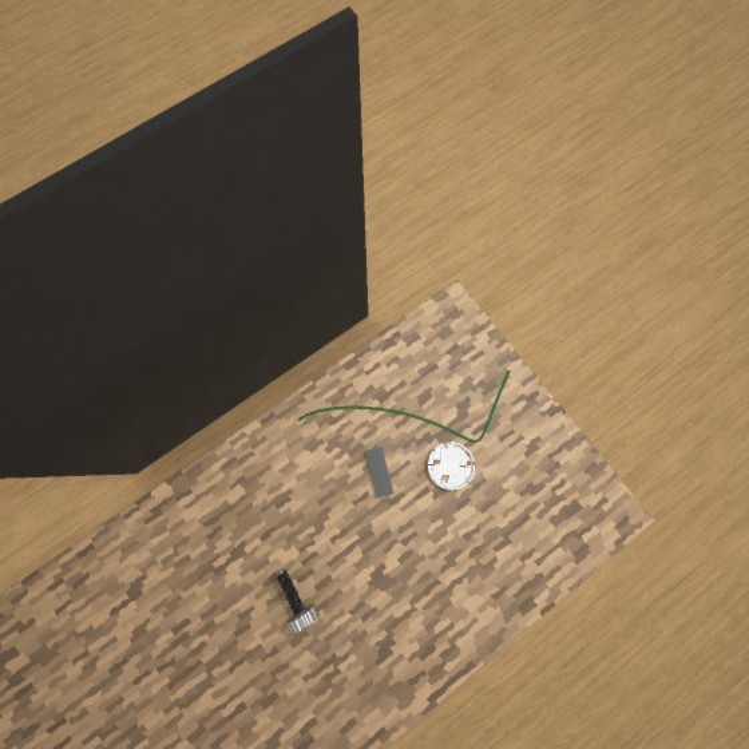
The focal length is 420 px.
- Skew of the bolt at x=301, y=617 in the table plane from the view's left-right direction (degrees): 61°
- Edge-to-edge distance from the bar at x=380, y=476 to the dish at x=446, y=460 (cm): 6.4cm
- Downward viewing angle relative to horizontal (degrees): 78°
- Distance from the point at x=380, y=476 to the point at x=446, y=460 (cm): 11.2cm
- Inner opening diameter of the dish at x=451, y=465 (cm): 7.3cm
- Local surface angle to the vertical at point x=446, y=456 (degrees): 90°
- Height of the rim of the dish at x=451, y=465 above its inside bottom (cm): 1.3cm
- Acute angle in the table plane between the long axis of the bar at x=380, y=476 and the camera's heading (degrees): 14°
